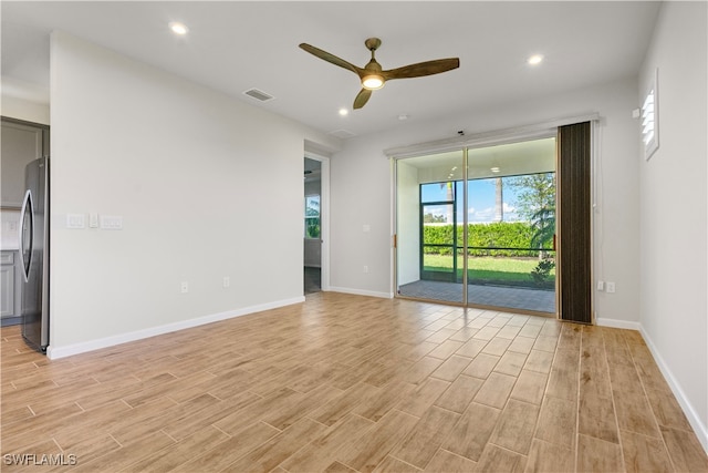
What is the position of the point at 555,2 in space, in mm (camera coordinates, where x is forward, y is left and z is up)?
(2447, -1530, 1769)

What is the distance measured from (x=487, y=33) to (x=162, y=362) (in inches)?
155

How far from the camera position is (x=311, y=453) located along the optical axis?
60.7 inches

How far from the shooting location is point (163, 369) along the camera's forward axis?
99.9 inches

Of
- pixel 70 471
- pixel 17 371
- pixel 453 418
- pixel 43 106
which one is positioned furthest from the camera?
pixel 43 106

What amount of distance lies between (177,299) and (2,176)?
259 centimetres

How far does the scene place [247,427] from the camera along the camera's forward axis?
176 centimetres

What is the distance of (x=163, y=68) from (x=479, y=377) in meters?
4.25

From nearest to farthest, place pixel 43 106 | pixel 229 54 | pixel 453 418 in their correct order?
pixel 453 418, pixel 229 54, pixel 43 106

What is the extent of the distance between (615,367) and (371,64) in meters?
3.19

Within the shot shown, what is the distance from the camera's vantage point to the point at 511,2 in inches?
96.8

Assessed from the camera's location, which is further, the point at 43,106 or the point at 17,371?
the point at 43,106

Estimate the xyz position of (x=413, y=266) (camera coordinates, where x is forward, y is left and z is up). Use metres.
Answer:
(5.62, -1.03, -0.52)

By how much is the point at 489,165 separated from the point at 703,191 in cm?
313

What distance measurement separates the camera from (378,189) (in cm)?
562

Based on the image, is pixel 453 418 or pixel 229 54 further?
pixel 229 54

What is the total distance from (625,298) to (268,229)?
4.51 metres

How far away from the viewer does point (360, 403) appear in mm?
2008

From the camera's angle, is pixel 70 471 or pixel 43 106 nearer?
pixel 70 471

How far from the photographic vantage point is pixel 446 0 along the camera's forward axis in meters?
2.44

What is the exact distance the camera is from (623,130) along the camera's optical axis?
145 inches

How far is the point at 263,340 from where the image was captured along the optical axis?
3.23 meters

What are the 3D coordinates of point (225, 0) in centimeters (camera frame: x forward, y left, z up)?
(244, 97, 178)
